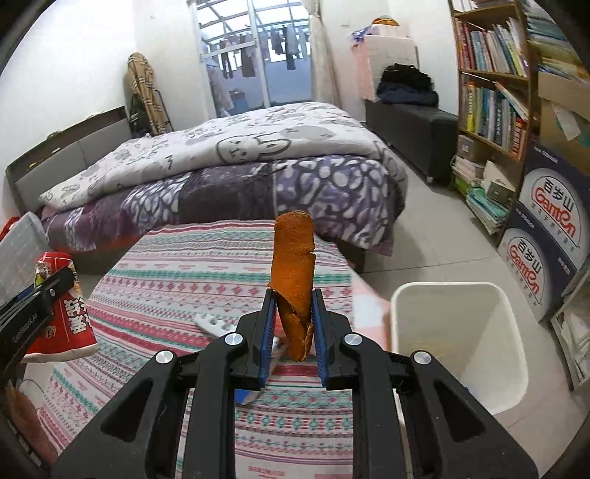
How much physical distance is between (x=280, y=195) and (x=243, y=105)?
235.5 cm

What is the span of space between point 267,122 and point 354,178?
711 mm

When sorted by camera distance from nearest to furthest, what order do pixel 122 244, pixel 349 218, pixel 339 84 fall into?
pixel 349 218 → pixel 122 244 → pixel 339 84

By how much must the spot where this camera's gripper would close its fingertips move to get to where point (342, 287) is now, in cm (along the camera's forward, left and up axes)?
(21.5, -7.2, -3.6)

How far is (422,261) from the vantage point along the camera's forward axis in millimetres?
701

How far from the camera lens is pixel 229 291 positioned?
0.36 m

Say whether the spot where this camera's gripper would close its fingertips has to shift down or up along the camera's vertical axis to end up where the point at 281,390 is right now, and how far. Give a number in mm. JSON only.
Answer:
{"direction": "down", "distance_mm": 142}

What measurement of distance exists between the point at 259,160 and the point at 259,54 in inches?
87.91

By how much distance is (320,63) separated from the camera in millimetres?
1751

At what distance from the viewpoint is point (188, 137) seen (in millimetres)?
1168

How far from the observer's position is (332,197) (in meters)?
0.50

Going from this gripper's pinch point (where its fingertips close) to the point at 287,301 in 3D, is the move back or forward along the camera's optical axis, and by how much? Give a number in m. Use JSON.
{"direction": "back", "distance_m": 0.020}

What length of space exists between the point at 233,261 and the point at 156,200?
365 mm

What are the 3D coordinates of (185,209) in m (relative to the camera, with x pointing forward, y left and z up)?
(0.554, 0.293, 0.084)

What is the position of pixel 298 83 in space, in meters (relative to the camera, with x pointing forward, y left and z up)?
(2.077, -0.033, 1.744)

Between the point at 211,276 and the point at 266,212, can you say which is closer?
the point at 211,276

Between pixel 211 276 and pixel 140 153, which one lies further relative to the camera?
pixel 140 153

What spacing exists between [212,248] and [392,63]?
79.45 inches

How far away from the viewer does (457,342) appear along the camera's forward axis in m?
0.35

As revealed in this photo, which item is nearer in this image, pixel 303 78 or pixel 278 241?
pixel 278 241

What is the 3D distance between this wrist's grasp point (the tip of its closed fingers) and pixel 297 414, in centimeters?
17.7

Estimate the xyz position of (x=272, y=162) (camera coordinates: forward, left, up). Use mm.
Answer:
(561, 59, 201)

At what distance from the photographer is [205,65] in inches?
74.27

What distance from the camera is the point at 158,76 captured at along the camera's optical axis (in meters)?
1.85

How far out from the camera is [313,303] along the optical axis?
0.11 meters

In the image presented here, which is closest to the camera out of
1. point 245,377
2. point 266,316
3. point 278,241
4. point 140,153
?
point 245,377

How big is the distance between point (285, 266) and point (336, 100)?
2.44 metres
